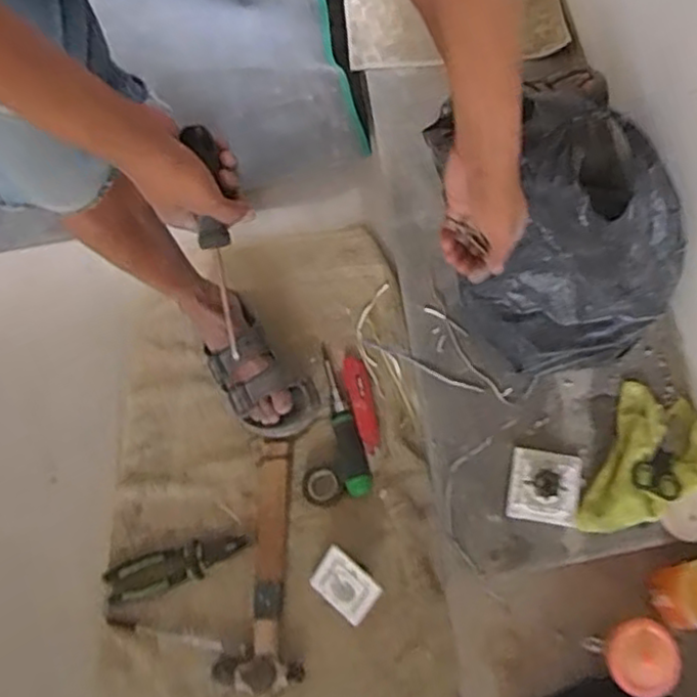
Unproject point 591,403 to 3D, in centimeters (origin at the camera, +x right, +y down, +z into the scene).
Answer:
(33.3, 7.5, 90.4)

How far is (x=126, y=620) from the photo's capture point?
38.35 inches

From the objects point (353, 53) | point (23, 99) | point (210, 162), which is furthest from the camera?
point (353, 53)

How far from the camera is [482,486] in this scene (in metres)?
0.893

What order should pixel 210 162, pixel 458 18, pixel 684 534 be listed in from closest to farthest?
pixel 458 18 < pixel 210 162 < pixel 684 534

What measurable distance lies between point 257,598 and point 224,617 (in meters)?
0.045

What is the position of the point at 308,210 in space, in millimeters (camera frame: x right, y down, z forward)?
(-61, -232, 1137)

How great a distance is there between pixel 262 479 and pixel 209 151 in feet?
1.798

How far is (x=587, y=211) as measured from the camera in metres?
0.709

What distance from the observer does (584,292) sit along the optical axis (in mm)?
829

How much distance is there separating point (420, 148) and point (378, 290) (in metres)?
0.233

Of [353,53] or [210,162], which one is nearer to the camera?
[210,162]

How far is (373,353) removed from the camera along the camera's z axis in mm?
1052

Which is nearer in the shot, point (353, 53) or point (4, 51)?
point (4, 51)

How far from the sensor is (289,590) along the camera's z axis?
96.3 centimetres

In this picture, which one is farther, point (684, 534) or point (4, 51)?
point (684, 534)

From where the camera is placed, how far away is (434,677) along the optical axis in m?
0.924

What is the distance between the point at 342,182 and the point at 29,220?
0.515 metres

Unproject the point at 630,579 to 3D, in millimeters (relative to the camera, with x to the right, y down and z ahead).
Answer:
(377, 305, 894)

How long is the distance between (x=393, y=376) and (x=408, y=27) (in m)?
0.612

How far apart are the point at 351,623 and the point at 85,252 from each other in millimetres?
751

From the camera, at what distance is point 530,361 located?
0.873 metres

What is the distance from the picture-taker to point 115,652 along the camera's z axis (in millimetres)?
989
